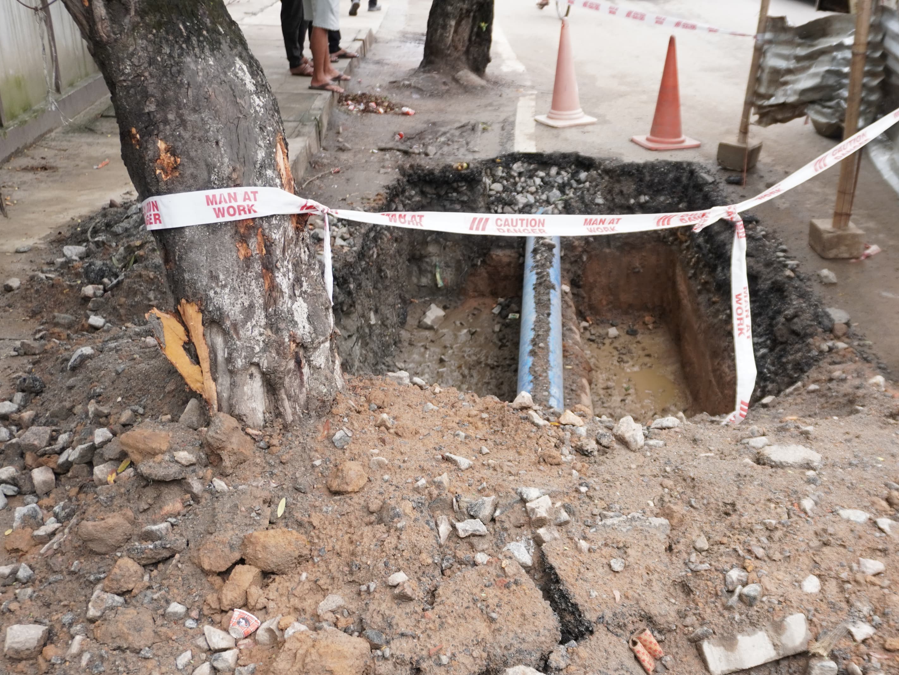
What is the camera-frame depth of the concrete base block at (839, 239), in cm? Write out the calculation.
Opposite edges: (808, 238), (863, 238)
Physical size across the view ≈ 32.1 cm
Size in pixels = 863 − 808 = 55 px
Focal length ≈ 870 px
Depth = focal length × physical size / size in pixels = 870 × 32.1 / 55 = 507.8 cm
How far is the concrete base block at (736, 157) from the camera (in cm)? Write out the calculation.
Opposite edges: (716, 155), (758, 156)
Physical size across the view ≈ 31.4 cm
Size in pixels = √((758 − 716)² + (156 − 155)²) = 42 px
Depth = focal length × physical size / size in pixels = 870 × 31.4 / 42 = 650.4 cm
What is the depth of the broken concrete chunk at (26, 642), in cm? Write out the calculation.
Opposite edges: (5, 639), (46, 639)
Physical size across the view ≈ 11.7 cm
Size in pixels = 46 − 5 = 41 px
Depth = focal length × physical size / size in pixels = 870 × 11.7 / 41 = 248.3 cm
